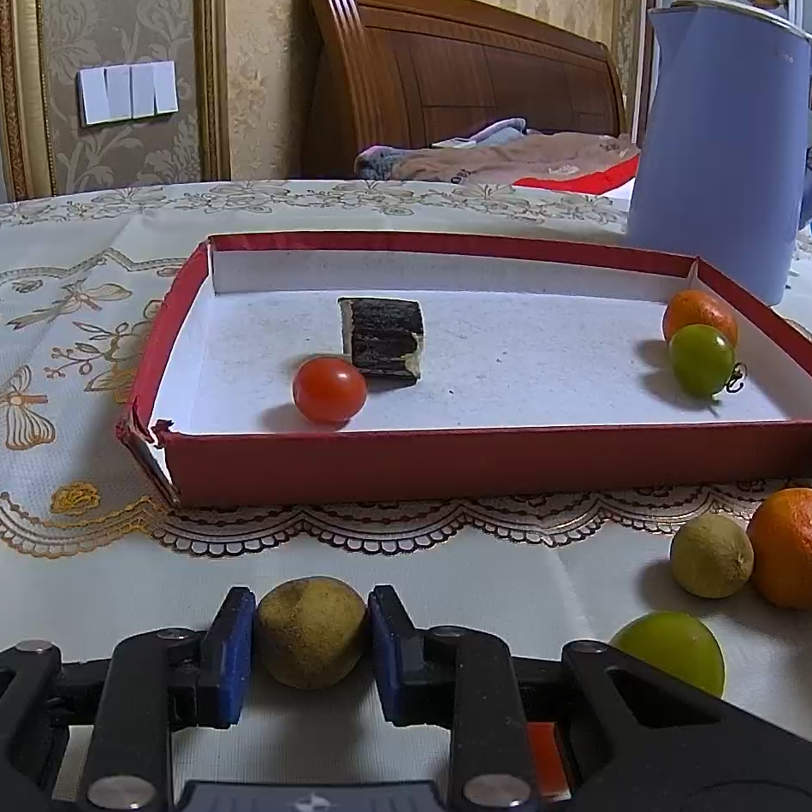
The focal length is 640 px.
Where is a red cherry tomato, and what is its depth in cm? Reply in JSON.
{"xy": [328, 385], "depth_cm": 23.8}
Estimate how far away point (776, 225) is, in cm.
37.6
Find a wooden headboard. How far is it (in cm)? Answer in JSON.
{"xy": [418, 64], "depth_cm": 125.6}
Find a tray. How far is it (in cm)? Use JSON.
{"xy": [547, 385], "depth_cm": 27.9}
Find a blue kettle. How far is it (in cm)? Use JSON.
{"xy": [727, 192], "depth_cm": 37.6}
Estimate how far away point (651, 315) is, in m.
0.352
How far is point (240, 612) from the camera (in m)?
0.130
